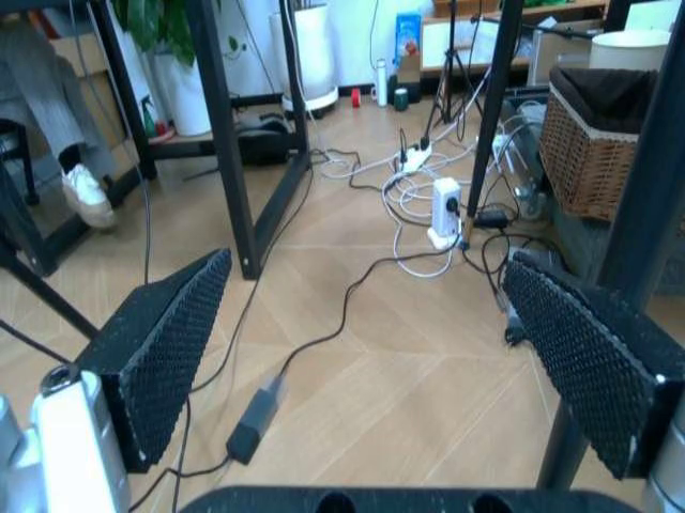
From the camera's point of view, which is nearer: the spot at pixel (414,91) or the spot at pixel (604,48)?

The spot at pixel (604,48).

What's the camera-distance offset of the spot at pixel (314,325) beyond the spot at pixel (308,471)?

Roughly 0.28 meters.

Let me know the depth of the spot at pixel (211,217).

Roughly 1.48 meters.

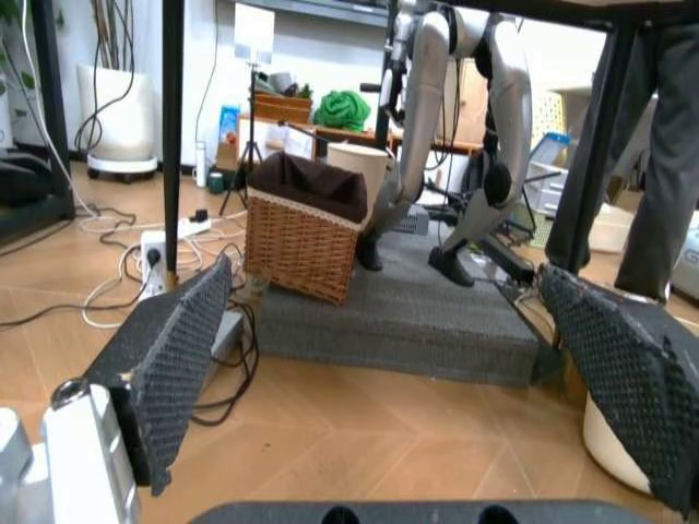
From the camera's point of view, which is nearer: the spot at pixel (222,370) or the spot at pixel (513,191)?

The spot at pixel (222,370).

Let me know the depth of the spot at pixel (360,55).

Roughly 2.41 meters.

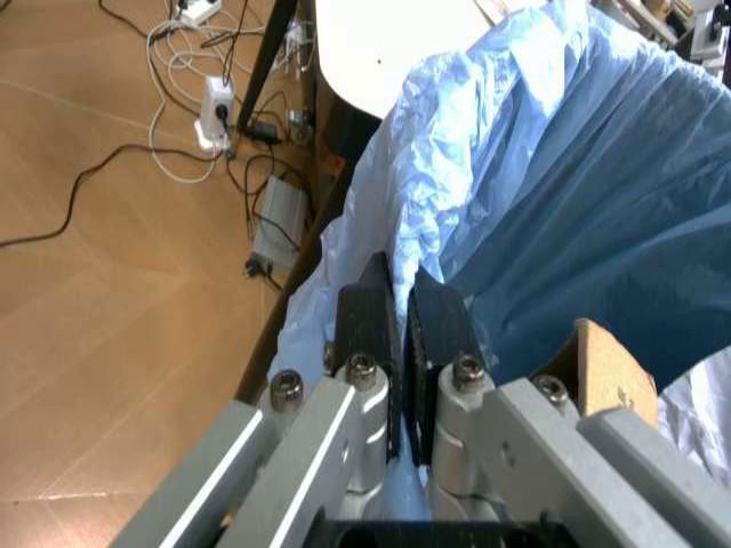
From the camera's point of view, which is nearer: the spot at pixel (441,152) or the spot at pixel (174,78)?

The spot at pixel (441,152).

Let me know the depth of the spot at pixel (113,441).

Roughly 0.73 meters.

